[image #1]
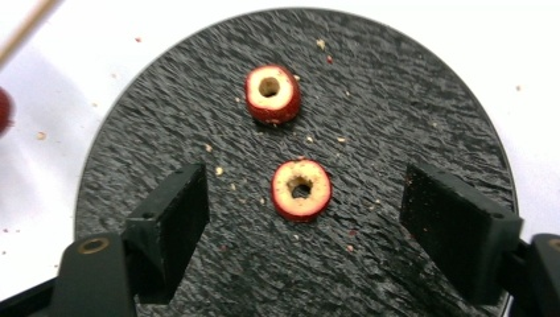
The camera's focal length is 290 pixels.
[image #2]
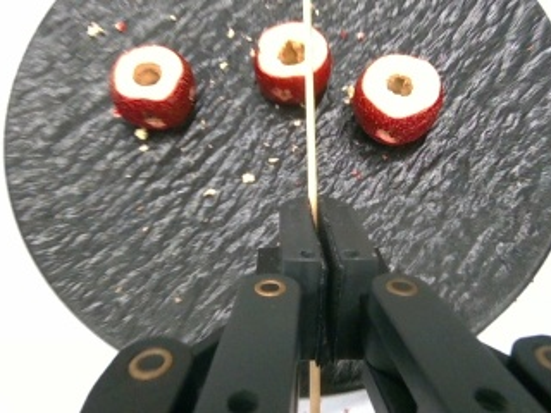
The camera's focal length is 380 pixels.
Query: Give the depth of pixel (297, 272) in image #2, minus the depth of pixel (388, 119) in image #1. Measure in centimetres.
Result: -7.2 cm
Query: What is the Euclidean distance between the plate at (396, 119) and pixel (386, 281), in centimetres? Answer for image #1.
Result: about 7.9 cm
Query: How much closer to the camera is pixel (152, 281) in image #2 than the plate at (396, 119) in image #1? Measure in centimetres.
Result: 2.3 cm
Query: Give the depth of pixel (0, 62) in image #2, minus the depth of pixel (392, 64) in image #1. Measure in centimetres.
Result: 2.4 cm
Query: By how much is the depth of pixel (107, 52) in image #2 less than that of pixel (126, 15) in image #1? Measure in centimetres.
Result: 6.1 cm
